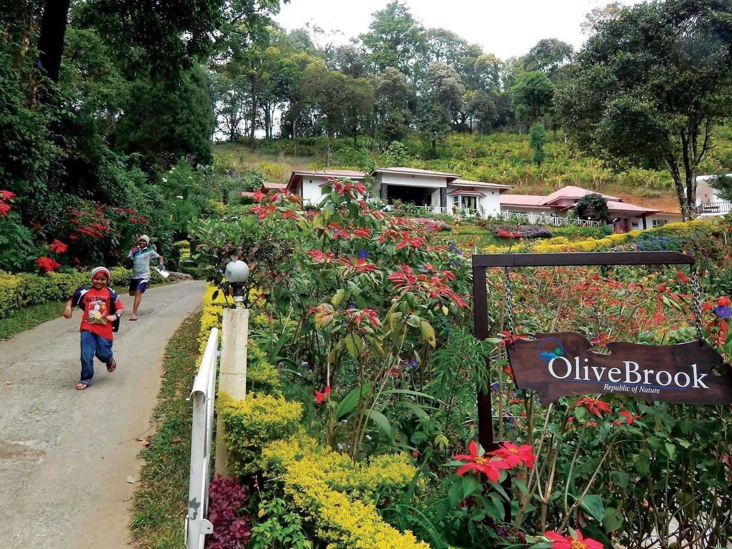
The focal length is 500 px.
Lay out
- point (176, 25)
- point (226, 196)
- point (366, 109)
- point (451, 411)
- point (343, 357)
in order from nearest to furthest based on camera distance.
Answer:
point (451, 411)
point (343, 357)
point (176, 25)
point (226, 196)
point (366, 109)

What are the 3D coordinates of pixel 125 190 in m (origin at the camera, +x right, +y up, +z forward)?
(-6.53, 2.29, 13.60)

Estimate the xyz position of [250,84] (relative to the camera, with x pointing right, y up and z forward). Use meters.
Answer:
(-11.50, 18.97, 49.84)

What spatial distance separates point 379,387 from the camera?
10.4ft

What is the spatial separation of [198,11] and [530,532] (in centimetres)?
1102

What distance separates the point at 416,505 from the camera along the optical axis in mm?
2327

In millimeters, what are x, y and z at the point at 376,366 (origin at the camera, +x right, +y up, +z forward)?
(71, -616, 3335)

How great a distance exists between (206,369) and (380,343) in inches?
30.1

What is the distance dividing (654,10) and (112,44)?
19184 millimetres

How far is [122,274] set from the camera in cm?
1213

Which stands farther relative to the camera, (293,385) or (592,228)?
(592,228)

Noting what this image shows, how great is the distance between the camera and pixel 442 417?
292cm

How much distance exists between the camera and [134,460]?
3404 millimetres

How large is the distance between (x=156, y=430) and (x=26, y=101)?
757 cm

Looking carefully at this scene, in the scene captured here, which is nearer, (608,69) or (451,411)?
(451,411)

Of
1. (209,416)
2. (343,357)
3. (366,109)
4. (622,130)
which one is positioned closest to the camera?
(209,416)

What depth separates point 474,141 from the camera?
51201 millimetres

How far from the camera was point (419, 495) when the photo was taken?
7.90ft

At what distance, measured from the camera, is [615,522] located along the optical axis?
201 cm

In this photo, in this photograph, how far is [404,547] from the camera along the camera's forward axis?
1772 millimetres

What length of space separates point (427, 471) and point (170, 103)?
25521 mm

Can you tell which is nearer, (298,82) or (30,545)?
(30,545)

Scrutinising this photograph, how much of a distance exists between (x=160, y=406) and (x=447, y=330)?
107 inches
